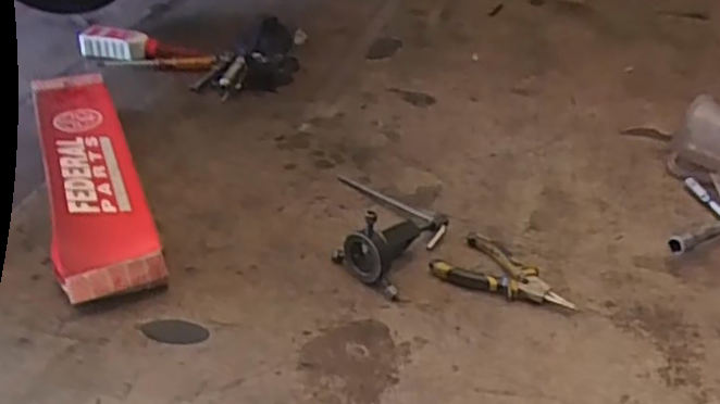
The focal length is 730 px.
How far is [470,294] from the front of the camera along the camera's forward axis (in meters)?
0.778

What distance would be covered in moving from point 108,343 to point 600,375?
0.470 metres

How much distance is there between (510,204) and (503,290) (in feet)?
0.639

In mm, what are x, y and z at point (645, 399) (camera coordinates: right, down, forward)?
(258, 178, 661)

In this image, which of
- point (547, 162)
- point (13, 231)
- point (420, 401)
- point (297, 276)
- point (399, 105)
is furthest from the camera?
point (399, 105)

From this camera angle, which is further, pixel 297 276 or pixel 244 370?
pixel 297 276

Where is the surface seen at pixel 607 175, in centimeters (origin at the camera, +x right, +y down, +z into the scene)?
(34.2, -3.7, 101.1)

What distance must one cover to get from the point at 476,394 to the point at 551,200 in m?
0.366

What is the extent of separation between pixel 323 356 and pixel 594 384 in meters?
0.253

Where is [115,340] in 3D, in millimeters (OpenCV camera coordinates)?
(-238, 135, 714)

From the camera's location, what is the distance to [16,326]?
729 millimetres

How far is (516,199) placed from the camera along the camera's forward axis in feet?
3.119

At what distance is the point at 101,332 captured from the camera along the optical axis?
721 mm

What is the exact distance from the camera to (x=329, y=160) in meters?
1.045

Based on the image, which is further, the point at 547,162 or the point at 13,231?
the point at 547,162

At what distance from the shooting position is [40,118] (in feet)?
3.334

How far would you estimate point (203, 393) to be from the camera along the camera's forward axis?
660 mm

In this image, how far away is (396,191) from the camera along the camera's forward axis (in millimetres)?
959

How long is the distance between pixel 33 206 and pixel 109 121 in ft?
0.507

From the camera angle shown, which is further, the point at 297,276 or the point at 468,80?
the point at 468,80

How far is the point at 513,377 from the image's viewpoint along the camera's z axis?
0.677m

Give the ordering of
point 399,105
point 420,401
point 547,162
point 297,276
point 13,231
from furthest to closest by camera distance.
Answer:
point 399,105 → point 547,162 → point 13,231 → point 297,276 → point 420,401

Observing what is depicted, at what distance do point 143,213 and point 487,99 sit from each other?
660 mm
